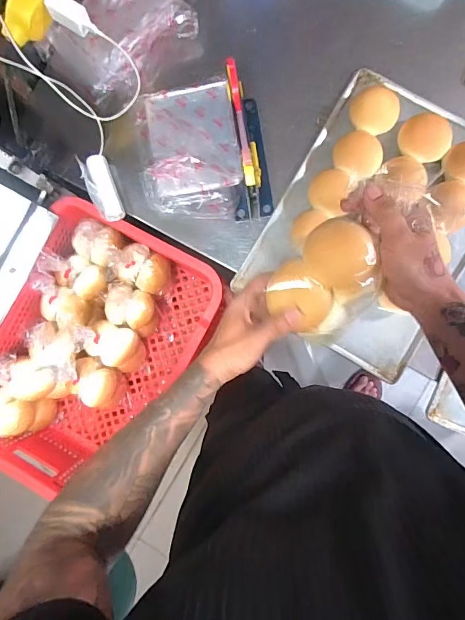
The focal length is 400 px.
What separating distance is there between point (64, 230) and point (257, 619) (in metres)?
0.728

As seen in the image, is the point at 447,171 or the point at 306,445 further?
the point at 447,171

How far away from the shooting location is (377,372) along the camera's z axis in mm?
679

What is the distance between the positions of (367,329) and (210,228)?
0.330 metres

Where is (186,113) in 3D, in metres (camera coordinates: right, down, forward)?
(-0.082, -0.353, 0.711)

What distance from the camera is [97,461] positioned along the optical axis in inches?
15.94

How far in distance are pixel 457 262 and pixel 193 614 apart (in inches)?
26.03

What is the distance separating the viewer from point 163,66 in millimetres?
727

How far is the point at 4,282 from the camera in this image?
72.5 centimetres

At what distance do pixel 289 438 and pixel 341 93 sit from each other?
0.620 m

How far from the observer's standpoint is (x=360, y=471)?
0.321m

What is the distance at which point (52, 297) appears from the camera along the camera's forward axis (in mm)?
780

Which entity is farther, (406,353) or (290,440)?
(406,353)

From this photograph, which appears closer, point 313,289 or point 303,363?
point 313,289

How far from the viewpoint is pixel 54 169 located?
732 mm

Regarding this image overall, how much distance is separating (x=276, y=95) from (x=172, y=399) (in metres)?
0.577

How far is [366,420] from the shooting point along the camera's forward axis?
38.0cm

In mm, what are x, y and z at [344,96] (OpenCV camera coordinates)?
(199, -379, 700)

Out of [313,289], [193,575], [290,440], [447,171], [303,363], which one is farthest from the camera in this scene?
[303,363]

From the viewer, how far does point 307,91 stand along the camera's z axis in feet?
2.335

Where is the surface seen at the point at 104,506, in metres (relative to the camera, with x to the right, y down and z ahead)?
(-0.124, 0.190, 0.383)

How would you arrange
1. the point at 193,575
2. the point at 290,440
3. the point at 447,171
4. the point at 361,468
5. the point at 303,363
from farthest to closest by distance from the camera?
1. the point at 303,363
2. the point at 447,171
3. the point at 290,440
4. the point at 361,468
5. the point at 193,575

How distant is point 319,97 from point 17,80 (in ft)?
1.796
